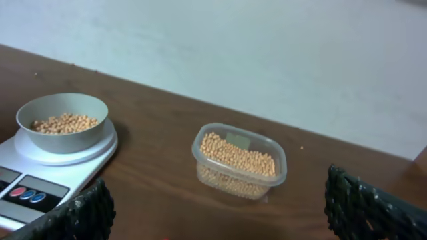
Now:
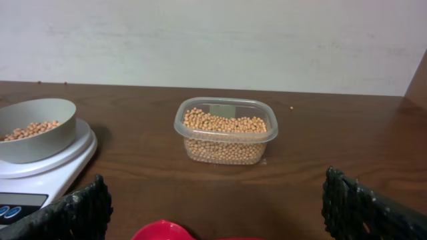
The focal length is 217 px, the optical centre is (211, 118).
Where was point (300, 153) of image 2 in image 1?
[301, 198]
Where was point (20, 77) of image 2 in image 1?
[57, 57]
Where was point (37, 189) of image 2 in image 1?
[62, 180]
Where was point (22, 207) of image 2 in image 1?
[46, 195]
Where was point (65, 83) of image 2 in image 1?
[96, 71]
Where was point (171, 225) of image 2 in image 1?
out of view
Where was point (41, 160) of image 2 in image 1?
[69, 153]
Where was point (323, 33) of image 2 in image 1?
[349, 84]
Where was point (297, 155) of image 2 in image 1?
[298, 200]
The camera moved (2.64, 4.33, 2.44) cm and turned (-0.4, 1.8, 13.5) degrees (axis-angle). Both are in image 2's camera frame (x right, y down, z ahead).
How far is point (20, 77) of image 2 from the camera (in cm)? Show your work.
Match in image 1: (57, 57)
Lens distortion: small
With the camera's turn undone = (57, 57) rotated by (0.4, -1.8, -13.5) degrees = (36, 93)
Shift in x = 36 - 20 = 16 px
Pixels from centre = 36 - 211 = -175 px
Depth = (focal length · move right - pixels from centre · move ahead) / shift = (217 · 2.64 - (-175) · 2.44) / 16 = (572.88 - (-427)) / 16 = 999.88 / 16 = 62.5 cm
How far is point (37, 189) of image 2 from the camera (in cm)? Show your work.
Match in image 1: (62, 180)
Lens distortion: small
With the camera's turn undone = (62, 180) rotated by (0.4, -1.8, -13.5) degrees = (71, 214)
Shift in x = 71 - 37 = 34 px
Pixels from centre = 71 - 211 = -140 px
Depth = (focal length · move right - pixels from centre · move ahead) / shift = (217 · 2.64 - (-140) · 2.44) / 34 = (572.88 - (-341.6)) / 34 = 914.48 / 34 = 26.9 cm
